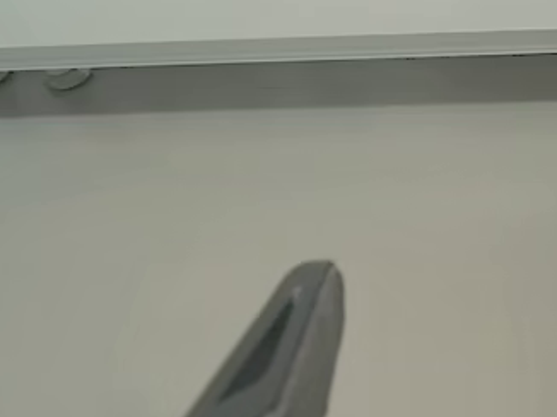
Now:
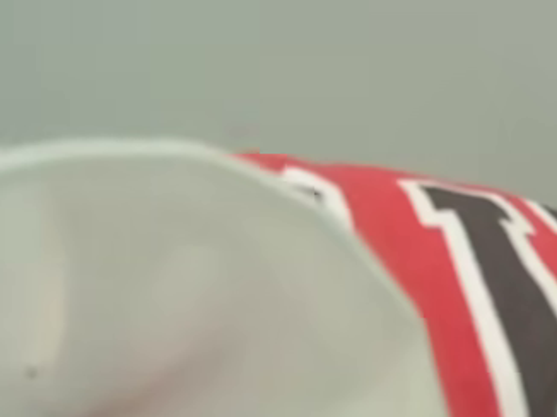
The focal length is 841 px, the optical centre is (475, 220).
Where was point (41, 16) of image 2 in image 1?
out of view
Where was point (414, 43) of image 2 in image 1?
out of view
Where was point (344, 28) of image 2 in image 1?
out of view
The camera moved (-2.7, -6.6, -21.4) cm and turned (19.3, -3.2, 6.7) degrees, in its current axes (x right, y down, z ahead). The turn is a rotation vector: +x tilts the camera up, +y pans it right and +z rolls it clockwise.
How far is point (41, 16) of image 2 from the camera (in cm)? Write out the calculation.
In image 1: out of view, so can't triangulate
Depth by eye: about 66.3 cm
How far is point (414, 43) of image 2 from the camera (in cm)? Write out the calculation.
In image 1: out of view, so can't triangulate
Depth by eye: about 68.1 cm
